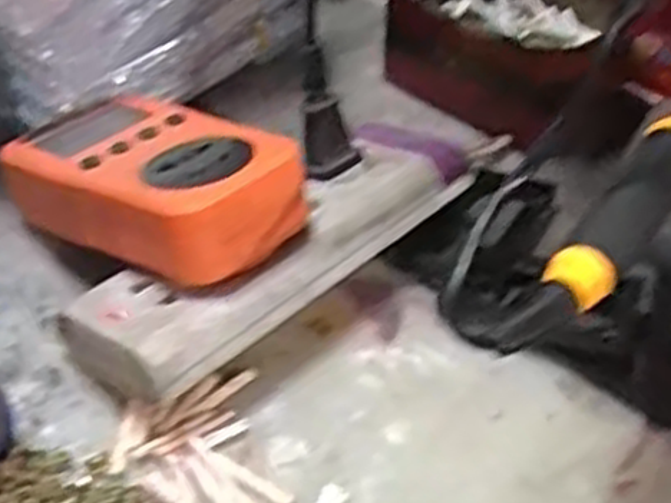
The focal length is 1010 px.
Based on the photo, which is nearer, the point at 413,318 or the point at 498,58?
the point at 413,318

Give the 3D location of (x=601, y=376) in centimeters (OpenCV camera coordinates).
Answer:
(10.1, 4.7, 38.7)

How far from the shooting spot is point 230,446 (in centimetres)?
35.5

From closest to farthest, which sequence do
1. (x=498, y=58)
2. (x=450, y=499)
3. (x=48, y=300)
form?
(x=450, y=499) < (x=48, y=300) < (x=498, y=58)

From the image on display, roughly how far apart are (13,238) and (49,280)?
2.8cm

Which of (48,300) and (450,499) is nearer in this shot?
(450,499)

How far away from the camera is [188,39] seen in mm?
461

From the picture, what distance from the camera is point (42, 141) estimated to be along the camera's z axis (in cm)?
40.3

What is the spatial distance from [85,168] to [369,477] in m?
0.15

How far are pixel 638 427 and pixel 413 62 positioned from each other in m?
0.22

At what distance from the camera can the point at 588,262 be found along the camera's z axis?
273 mm

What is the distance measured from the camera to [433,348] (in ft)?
1.29

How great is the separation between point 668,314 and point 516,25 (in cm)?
18.5

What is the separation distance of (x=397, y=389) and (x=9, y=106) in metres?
0.23

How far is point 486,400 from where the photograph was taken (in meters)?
0.38

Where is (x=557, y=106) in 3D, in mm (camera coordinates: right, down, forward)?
(106, -69, 478)

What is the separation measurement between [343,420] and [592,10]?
270mm

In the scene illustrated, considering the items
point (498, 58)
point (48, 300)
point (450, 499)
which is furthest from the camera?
point (498, 58)

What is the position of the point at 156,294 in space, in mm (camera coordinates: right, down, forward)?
(-64, 15, 359)

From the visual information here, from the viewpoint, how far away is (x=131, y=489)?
0.33 metres

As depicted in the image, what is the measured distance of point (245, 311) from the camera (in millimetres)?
354

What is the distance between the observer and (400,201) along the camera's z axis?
1.312 ft
